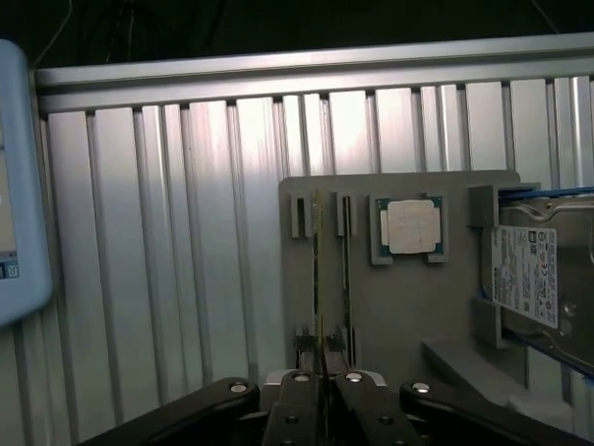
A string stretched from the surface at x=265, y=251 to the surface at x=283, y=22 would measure 99 cm.
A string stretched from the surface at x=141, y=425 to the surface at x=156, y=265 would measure 26 cm.
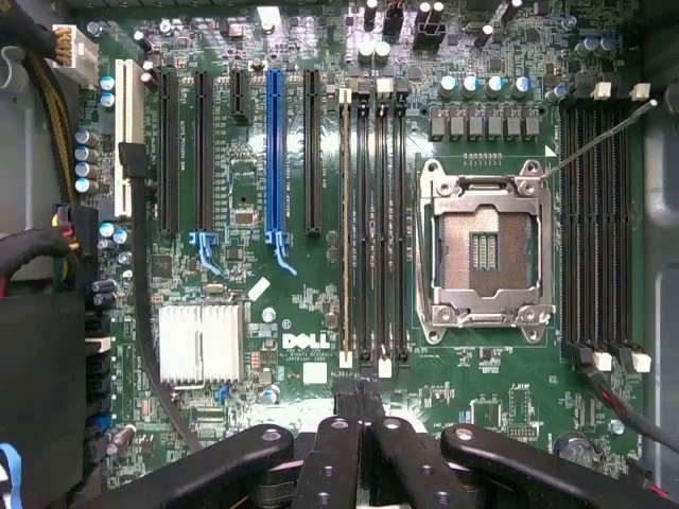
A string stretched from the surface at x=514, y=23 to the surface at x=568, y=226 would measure 12 cm.
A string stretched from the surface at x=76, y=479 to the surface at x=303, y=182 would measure 19 cm.
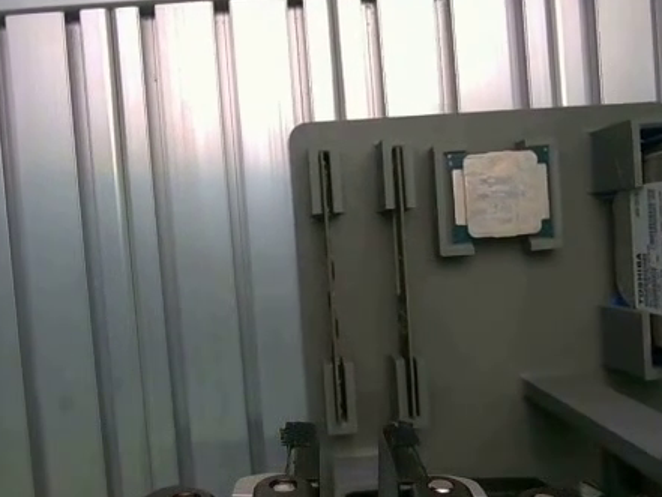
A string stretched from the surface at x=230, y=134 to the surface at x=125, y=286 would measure 10 cm.
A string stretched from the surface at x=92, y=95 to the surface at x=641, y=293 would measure 30 cm.
